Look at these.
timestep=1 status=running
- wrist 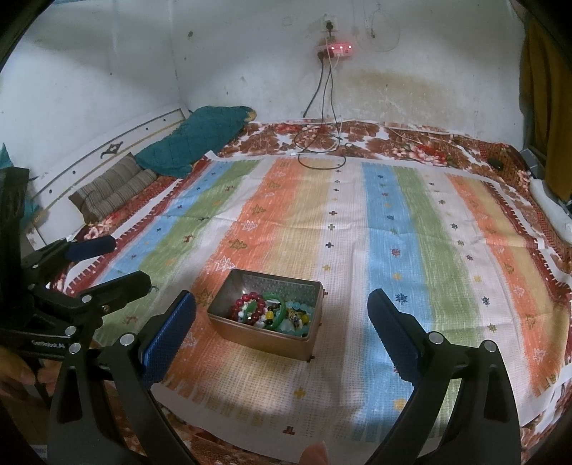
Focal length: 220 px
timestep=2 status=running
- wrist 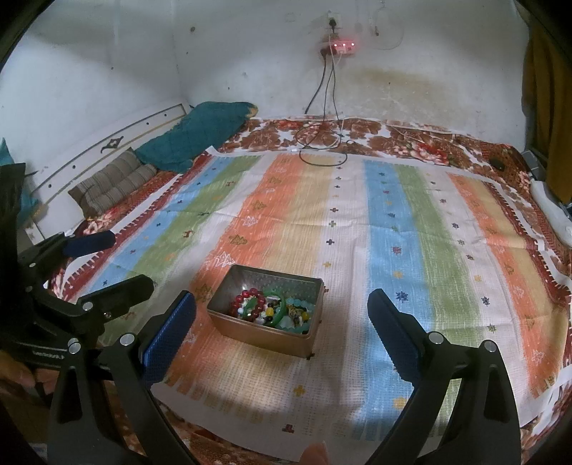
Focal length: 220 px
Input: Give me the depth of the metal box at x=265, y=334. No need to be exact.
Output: 25 cm.
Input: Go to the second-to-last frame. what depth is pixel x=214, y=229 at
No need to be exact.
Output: 51 cm.
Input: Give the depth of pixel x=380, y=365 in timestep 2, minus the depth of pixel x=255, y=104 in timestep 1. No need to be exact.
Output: -83 cm.
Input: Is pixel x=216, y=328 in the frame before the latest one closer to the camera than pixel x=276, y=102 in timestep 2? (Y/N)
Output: Y.
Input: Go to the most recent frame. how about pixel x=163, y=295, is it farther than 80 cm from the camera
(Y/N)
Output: N.
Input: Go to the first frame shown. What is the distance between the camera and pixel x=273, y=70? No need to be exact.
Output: 90 cm.
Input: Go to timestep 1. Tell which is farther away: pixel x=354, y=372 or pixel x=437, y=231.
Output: Pixel x=437, y=231.
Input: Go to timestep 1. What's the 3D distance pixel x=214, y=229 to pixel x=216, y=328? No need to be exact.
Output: 28 cm.
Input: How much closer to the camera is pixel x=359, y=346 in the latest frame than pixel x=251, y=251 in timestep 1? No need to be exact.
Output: 18 cm.
